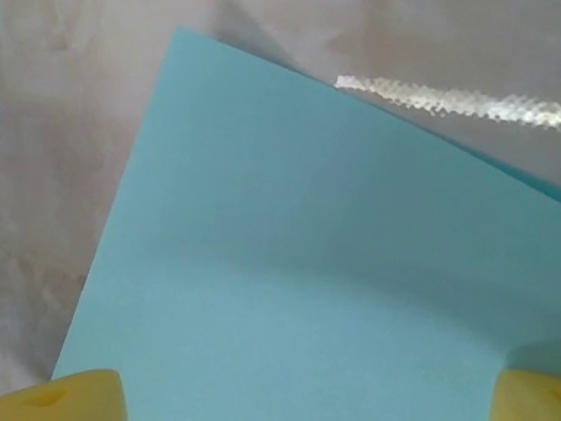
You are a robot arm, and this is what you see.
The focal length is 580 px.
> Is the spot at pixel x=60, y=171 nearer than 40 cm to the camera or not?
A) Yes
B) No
A
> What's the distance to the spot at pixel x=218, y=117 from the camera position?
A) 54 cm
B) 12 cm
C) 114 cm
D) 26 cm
B
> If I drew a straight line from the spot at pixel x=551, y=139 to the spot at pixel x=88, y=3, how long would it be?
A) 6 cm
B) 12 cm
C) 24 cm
B
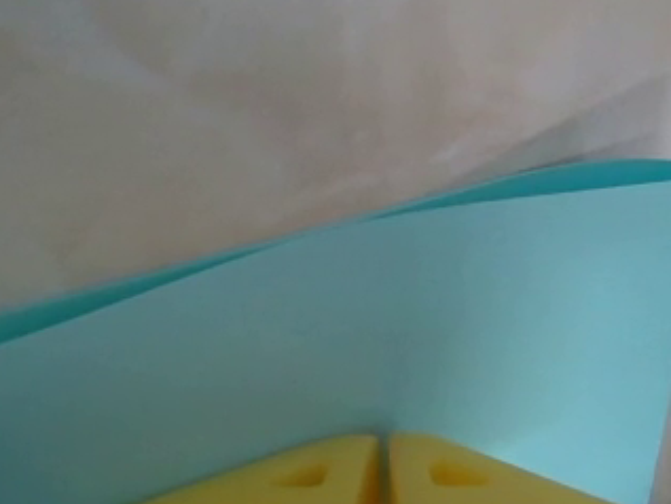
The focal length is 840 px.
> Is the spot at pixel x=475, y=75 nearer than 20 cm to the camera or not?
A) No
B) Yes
B
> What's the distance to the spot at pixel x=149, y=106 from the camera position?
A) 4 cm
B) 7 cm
B
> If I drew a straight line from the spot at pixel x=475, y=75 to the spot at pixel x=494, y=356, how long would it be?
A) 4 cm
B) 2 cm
A
